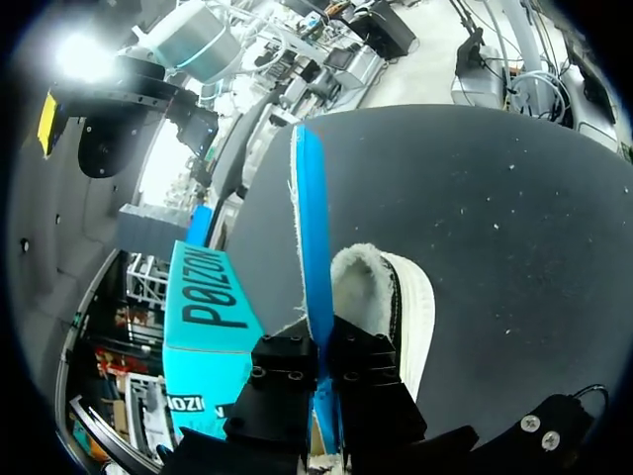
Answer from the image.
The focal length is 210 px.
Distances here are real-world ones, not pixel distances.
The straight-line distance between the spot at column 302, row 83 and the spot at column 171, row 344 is 321.8 centimeters.
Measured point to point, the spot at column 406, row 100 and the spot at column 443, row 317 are 152.7 centimeters apart.
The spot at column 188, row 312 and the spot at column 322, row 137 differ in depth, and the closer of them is the spot at column 188, row 312.
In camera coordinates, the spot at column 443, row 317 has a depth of 12.5 centimeters.
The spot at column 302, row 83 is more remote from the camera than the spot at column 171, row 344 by 214.5 centimeters.
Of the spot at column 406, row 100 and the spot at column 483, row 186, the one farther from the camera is the spot at column 406, row 100.
